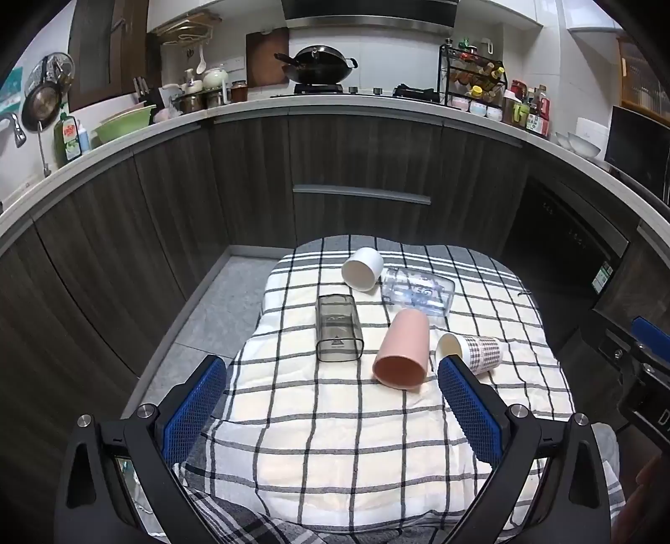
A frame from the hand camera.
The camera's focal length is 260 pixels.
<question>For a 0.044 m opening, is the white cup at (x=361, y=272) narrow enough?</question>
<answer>nope</answer>
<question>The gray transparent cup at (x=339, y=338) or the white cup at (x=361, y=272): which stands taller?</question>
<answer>white cup</answer>
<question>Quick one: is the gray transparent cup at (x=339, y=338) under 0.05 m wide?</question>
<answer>nope</answer>
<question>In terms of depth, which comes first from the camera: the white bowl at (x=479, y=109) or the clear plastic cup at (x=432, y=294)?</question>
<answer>clear plastic cup</answer>
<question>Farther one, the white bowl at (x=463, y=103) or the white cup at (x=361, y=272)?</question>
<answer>white bowl</answer>
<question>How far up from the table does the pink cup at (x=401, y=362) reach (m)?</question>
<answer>0.069</answer>
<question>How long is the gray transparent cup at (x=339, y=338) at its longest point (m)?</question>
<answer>0.104</answer>
